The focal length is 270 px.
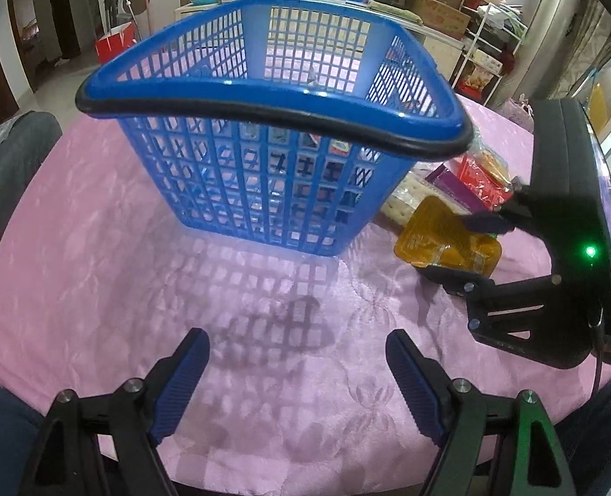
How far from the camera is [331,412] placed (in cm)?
13.2

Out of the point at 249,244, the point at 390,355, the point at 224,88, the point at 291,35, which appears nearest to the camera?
the point at 224,88

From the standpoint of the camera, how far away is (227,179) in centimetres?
13.0

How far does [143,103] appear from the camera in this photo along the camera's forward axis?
6.9 cm

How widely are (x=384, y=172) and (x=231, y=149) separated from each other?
0.07 meters

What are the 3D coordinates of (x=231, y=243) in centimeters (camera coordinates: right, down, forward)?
(-5.1, -0.3, 17.8)

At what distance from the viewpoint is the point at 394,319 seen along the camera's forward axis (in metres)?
0.16

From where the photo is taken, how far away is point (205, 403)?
125mm

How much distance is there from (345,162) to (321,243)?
2.97 inches

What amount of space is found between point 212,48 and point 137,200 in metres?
0.14

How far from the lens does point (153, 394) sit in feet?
0.20

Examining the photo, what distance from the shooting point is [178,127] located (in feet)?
0.33

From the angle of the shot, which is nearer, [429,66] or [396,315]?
[429,66]

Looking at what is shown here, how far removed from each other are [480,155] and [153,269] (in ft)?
1.18

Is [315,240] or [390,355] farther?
[315,240]

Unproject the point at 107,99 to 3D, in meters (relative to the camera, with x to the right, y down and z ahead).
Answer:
(-0.074, -0.057, 0.067)

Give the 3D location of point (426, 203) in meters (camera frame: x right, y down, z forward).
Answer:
(0.088, -0.033, 0.177)

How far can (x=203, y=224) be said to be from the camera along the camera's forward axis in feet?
0.57

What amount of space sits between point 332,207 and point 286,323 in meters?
0.07

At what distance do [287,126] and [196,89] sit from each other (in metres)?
0.03

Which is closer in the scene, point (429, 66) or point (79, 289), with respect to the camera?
point (429, 66)

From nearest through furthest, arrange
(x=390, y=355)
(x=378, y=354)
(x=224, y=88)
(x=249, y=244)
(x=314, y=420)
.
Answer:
(x=224, y=88) → (x=390, y=355) → (x=314, y=420) → (x=378, y=354) → (x=249, y=244)

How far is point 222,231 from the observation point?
6.99 inches
